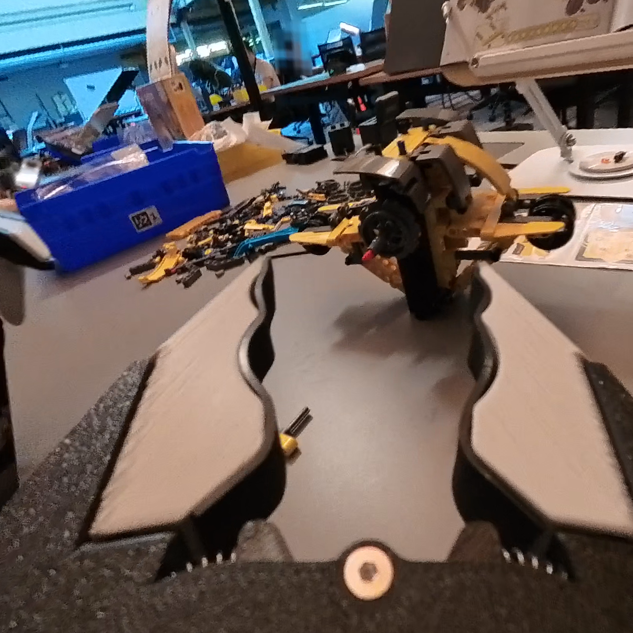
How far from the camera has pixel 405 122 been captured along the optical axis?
0.30m

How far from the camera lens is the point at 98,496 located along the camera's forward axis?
2.79 inches

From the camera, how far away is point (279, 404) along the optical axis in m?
0.28

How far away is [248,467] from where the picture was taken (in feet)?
0.24

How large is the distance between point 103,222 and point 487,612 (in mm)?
720

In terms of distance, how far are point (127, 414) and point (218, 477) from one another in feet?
0.08

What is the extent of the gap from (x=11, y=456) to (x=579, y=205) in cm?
166.8

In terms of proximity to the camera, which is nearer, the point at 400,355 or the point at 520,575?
the point at 520,575

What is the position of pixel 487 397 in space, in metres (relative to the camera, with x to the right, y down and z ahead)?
(0.034, 0.015, 0.078)

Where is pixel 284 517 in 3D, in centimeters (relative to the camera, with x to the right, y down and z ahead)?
(-1.3, 9.7, 21.4)

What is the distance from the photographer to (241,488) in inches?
2.74

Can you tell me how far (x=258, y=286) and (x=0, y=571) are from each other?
75 mm

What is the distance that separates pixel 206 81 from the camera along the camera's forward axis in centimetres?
468.5

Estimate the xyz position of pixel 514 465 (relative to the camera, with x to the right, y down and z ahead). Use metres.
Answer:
(0.033, 0.024, 0.066)

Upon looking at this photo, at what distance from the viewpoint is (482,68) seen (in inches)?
15.68

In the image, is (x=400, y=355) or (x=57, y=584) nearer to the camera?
(x=57, y=584)

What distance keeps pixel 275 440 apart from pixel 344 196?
542 millimetres

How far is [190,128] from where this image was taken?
1.11 m

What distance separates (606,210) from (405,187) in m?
0.26

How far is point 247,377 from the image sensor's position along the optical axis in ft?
0.29
